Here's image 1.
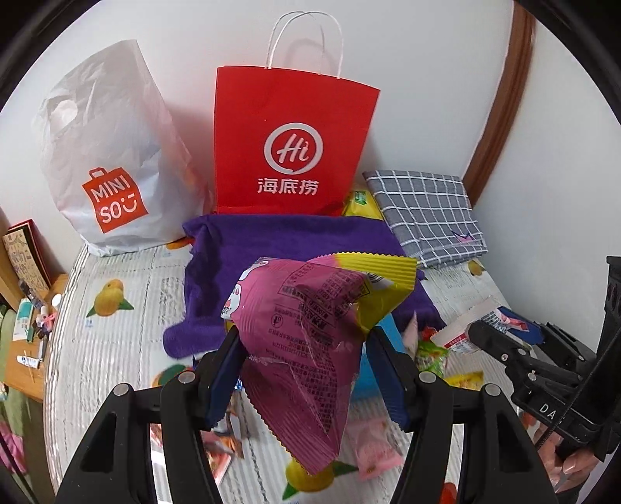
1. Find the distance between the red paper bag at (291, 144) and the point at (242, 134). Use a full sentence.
The straight-line distance between the red paper bag at (291, 144) and the point at (242, 134) is 7.1 cm.
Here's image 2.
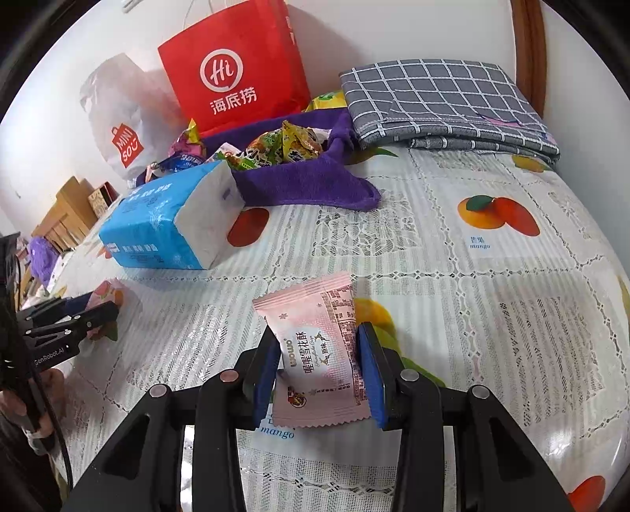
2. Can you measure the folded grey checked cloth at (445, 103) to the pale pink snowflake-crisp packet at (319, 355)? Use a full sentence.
A straight line from the folded grey checked cloth at (445, 103) to the pale pink snowflake-crisp packet at (319, 355) would be 38.1 cm long.
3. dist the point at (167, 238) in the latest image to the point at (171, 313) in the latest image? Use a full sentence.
The 3D distance between the point at (167, 238) in the latest image and the point at (171, 313) in the latest image comes to 5.8 cm.
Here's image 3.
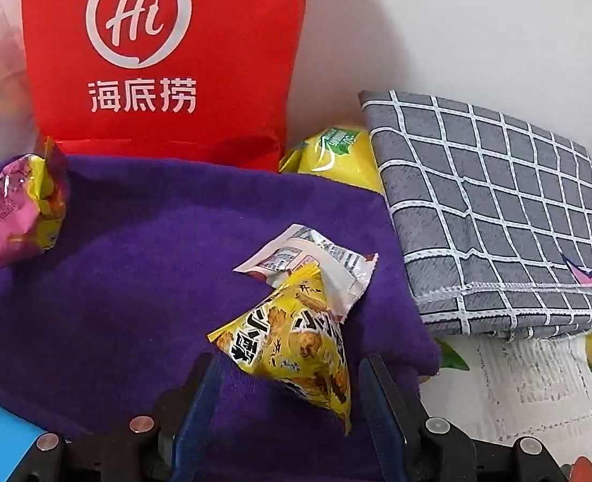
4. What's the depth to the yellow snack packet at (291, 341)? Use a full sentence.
The distance from the camera to the yellow snack packet at (291, 341) comes out to 12.1 cm.
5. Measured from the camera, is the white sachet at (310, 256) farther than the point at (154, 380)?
yes
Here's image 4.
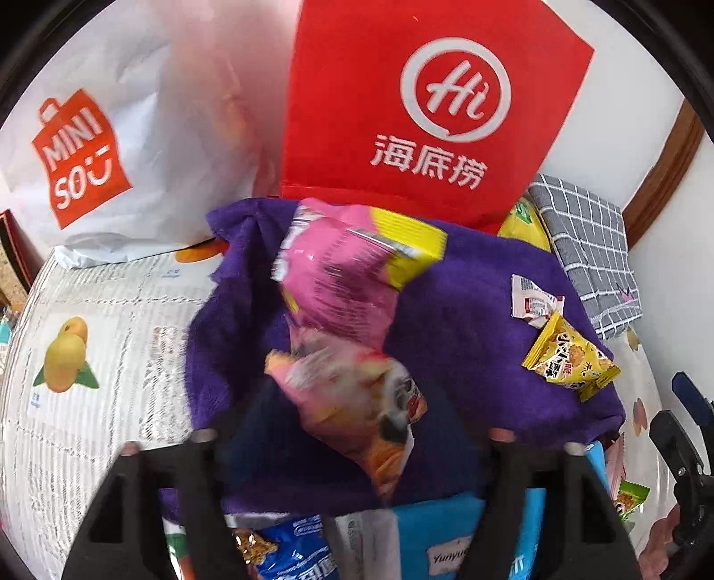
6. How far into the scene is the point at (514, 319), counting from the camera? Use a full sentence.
Measured from the camera, the point at (514, 319) is 22.5 cm away.
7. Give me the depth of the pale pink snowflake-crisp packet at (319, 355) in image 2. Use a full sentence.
The range from the camera to the pale pink snowflake-crisp packet at (319, 355) in image 2 is 10.6 cm.
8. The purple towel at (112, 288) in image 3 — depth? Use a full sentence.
Relative to the camera, the purple towel at (112, 288) in image 3 sits at a depth of 18.5 cm.
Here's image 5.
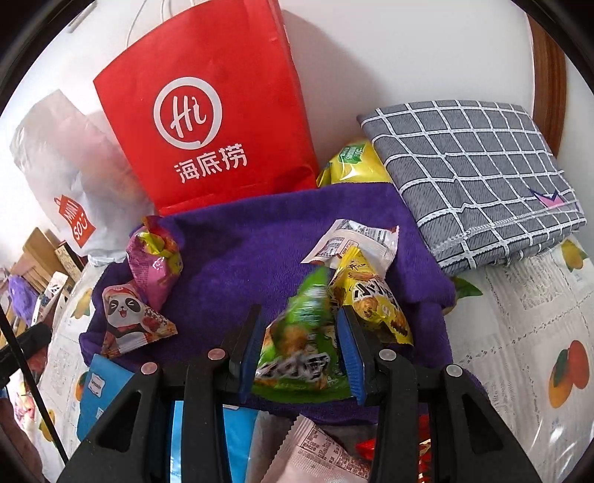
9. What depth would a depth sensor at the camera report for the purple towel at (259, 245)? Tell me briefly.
The depth of the purple towel at (259, 245) is 24.3 cm.
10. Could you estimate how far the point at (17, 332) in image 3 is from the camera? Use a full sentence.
From where the picture was taken, the point at (17, 332) in image 3 is about 14.6 cm away.
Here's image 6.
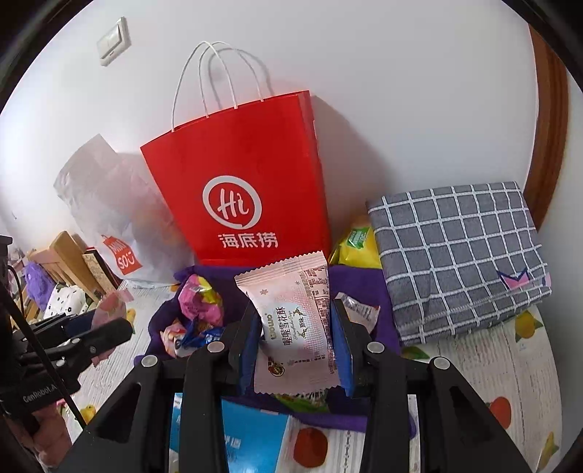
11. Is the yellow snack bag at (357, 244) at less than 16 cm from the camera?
no
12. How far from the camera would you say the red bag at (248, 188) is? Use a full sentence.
The z-distance from the camera to the red bag at (248, 188) is 26.2 cm.
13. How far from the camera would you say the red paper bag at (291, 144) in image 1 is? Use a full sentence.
The z-distance from the camera to the red paper bag at (291, 144) in image 1 is 30.2 cm.
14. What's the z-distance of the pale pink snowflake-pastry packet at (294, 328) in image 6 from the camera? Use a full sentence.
The z-distance from the camera to the pale pink snowflake-pastry packet at (294, 328) in image 6 is 10.3 cm.
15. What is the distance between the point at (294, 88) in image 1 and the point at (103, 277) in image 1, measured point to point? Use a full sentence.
The real-world distance between the point at (294, 88) in image 1 and the point at (103, 277) in image 1 is approximately 39.4 cm.
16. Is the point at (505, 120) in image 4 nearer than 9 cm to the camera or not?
no
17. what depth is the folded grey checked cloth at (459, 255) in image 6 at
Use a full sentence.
The camera is separated from the folded grey checked cloth at (459, 255) in image 6 by 27.4 cm.
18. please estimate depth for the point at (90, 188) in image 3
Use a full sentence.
Measured from the camera, the point at (90, 188) in image 3 is 24.0 cm away.
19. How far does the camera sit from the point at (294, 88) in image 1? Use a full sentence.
The distance from the camera to the point at (294, 88) in image 1 comes out to 24.0 cm.
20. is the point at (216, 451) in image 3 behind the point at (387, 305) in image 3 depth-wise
no
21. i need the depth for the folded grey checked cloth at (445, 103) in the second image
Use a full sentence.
As far as I can tell, the folded grey checked cloth at (445, 103) in the second image is 26.8 cm from the camera.
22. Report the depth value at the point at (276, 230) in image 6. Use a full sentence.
The estimated depth of the point at (276, 230) in image 6 from the camera is 30.2 cm.
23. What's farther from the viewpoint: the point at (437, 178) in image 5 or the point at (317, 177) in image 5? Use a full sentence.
Depth comparison of the point at (437, 178) in image 5 and the point at (317, 177) in image 5: the farther is the point at (317, 177) in image 5.
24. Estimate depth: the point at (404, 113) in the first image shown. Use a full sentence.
Seen from the camera, the point at (404, 113) in the first image shown lies at a depth of 39.5 cm.
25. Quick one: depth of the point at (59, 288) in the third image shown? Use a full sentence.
Seen from the camera, the point at (59, 288) in the third image shown lies at a depth of 17.6 cm.
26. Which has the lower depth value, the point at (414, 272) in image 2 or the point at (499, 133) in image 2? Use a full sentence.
Looking at the point at (414, 272) in image 2 and the point at (499, 133) in image 2, the camera sits closer to the point at (414, 272) in image 2.
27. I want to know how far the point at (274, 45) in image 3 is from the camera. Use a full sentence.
From the lens, the point at (274, 45) in image 3 is about 19.2 cm away.
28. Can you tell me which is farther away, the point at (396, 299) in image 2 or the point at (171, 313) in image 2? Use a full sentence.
Of the point at (396, 299) in image 2 and the point at (171, 313) in image 2, the one sitting further away is the point at (171, 313) in image 2.
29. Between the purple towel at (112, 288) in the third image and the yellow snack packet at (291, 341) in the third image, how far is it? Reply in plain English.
Straight-line distance, the yellow snack packet at (291, 341) in the third image to the purple towel at (112, 288) in the third image: 13.2 cm.
